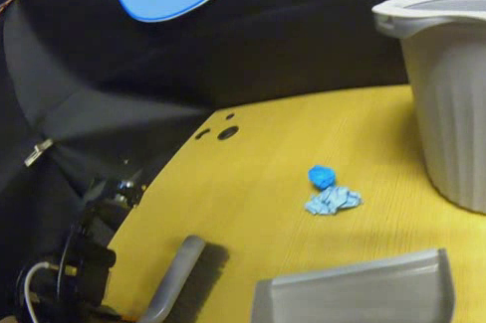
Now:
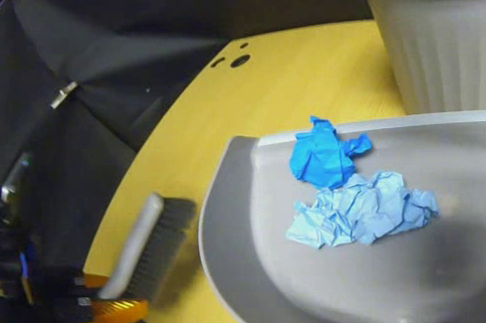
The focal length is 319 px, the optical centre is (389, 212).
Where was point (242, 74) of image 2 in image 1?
[232, 145]
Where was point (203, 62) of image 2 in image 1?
[186, 134]
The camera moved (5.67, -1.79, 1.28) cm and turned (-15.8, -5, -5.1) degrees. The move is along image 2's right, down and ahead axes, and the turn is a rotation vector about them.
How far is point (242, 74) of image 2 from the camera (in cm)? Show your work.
Match in image 1: (232, 145)
Lens distortion: too large to triangulate
Estimated depth ≈ 55.0 cm
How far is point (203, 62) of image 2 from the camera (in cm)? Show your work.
Match in image 1: (186, 134)
Lens distortion: too large to triangulate
Estimated depth ≈ 67.5 cm
